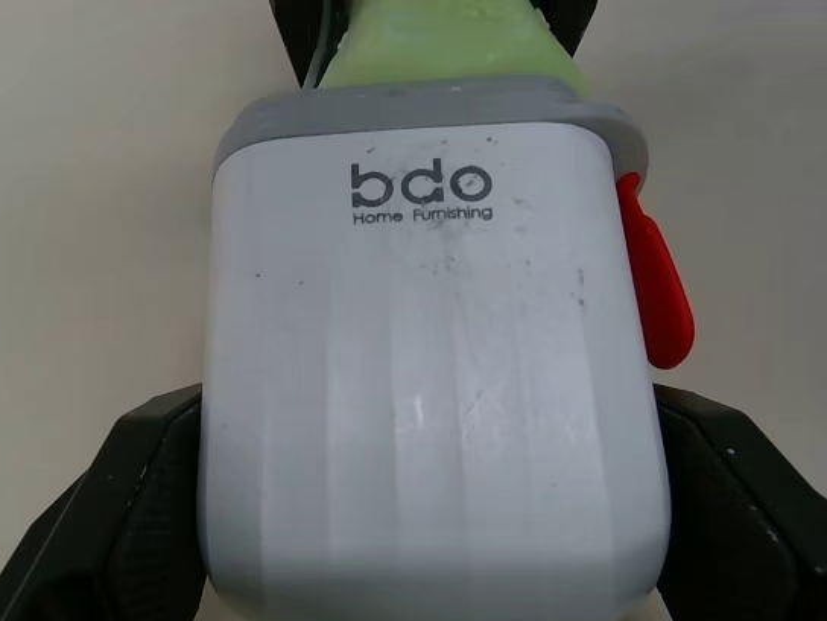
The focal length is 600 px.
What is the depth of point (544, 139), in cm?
8.3
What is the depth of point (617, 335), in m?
0.07
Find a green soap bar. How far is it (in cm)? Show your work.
Position in the image: (400, 38)
Opposite edges: (342, 41), (561, 48)
Apparent span = sqrt((561 - 342)^2 + (48 - 41)^2) = 219 px
Real span: about 3.8 cm
Depth = focal length * real span / apparent span = 600 * 3.8 / 219 = 10.4 cm
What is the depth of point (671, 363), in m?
0.08
